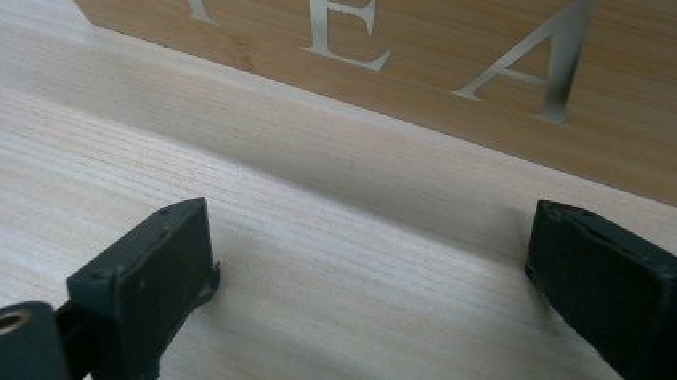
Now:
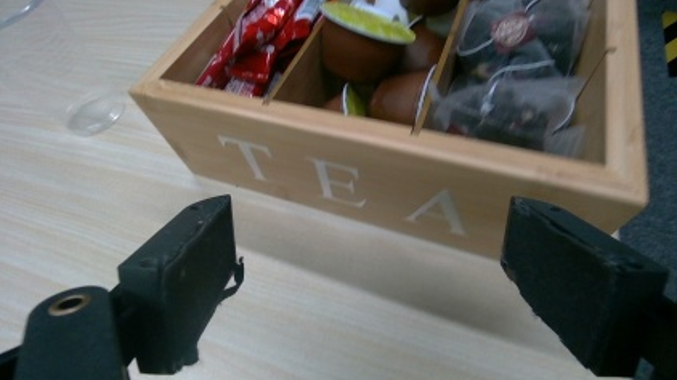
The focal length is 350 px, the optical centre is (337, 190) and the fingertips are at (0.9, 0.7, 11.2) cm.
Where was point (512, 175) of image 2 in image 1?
out of view
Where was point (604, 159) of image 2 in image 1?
out of view
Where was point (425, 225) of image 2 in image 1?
[493, 105]
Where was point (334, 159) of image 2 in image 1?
out of view
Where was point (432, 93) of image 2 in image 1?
out of view
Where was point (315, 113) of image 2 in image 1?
out of view
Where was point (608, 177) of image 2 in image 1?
out of view
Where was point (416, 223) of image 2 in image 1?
[475, 102]
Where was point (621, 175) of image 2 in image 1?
out of view
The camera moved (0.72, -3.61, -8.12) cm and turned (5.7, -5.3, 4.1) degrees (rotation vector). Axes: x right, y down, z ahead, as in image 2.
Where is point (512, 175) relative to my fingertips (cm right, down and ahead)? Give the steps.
Match in image 1: out of view, so can't triangulate
Depth by eye ≈ 12.7 cm
Right of the camera = (x − centre x) × depth / focal length = (512 − 337) × 12.7 / 350 = 6.3 cm
Down from the camera = (y − centre y) × depth / focal length = (175 − 190) × 12.7 / 350 = -0.5 cm
From the fingertips = (right, down, depth) − fingertips = (6.3, -0.5, 12.7) − (0.9, 0.7, 11.2) = (5.4, -1.2, 1.5) cm
If I closed now, would that point be between the fingertips? no
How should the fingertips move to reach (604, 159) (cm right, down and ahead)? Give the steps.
Match in image 1: out of view, so can't triangulate
Depth by eye ≈ 12.6 cm
Right of the camera = (x − centre x) × depth / focal length = (604 − 337) × 12.6 / 350 = 9.6 cm
Down from the camera = (y − centre y) × depth / focal length = (159 − 190) × 12.6 / 350 = -1.1 cm
From the fingertips = (right, down, depth) − fingertips = (9.6, -1.1, 12.6) − (0.9, 0.7, 11.2) = (8.7, -1.8, 1.4) cm
If I closed now, would that point be between the fingertips? no
